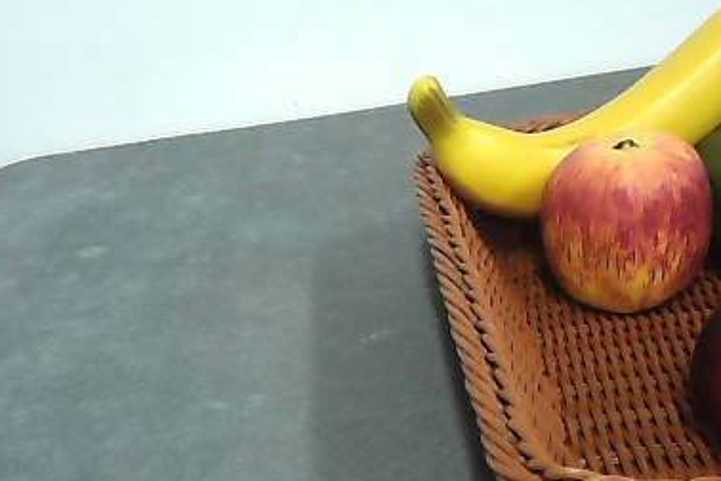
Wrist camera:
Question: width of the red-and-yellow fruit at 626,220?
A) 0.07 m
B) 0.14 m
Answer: A

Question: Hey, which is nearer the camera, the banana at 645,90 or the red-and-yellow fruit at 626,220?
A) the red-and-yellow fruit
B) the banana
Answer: A

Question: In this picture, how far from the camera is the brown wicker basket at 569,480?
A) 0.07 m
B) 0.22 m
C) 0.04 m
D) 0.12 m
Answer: B

